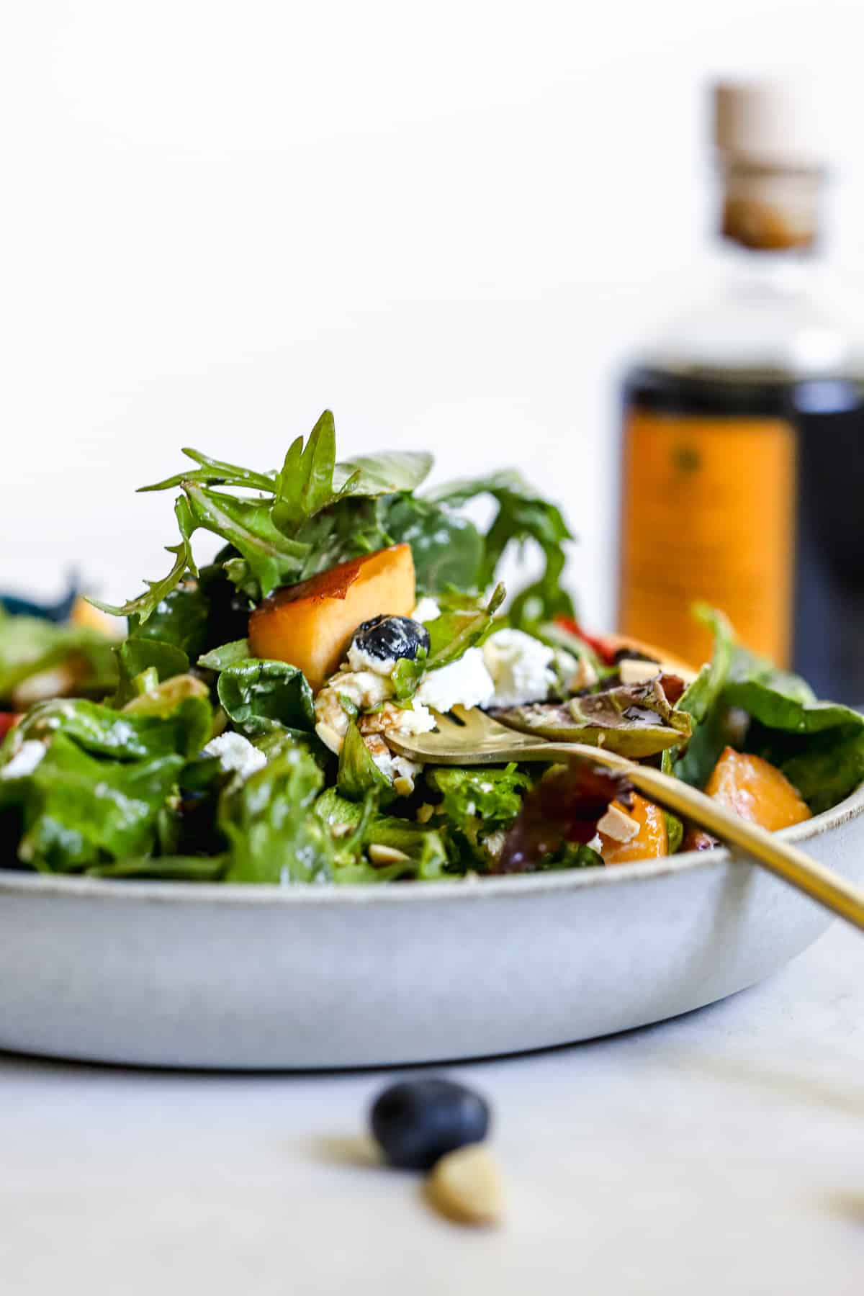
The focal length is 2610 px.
What's the orange bottle label's width in centimetres? Roughly is fine.
Approx. 4 cm.
longest dimension the orange bottle label
[centimetres] Roughly is fine.
Approx. 6 cm.
How long is the cork stopper, as best you can tell in centimetres? Roughly is fine.
Approx. 4 cm.
Determine whether the cork stopper is narrower than 1 cm. (yes/no)
No.
